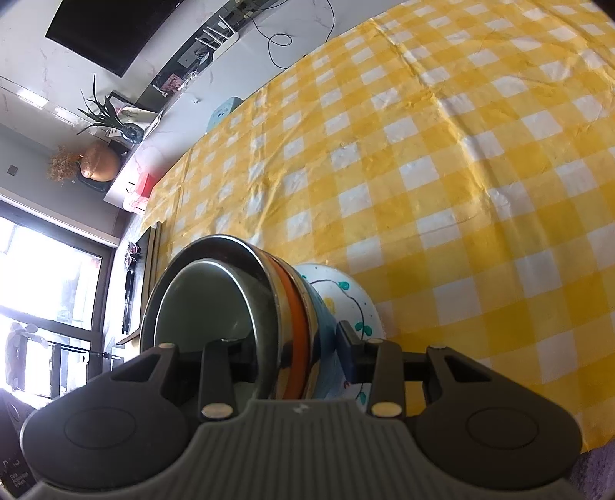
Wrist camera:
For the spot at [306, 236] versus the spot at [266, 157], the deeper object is the spot at [266, 157].
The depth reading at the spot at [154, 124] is 148 centimeters.
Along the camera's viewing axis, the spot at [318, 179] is 28 centimeters out.
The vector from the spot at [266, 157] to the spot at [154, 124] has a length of 159 centimeters.
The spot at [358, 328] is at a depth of 19 centimeters.
